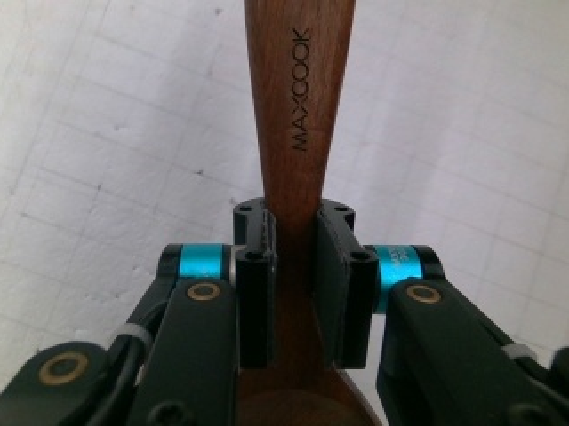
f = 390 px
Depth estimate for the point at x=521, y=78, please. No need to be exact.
187 mm.
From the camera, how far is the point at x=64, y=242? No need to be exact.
142 mm.
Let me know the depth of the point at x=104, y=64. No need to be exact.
149 mm.
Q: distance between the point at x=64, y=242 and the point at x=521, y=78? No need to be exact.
213 mm.
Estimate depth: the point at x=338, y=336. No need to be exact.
79 mm.
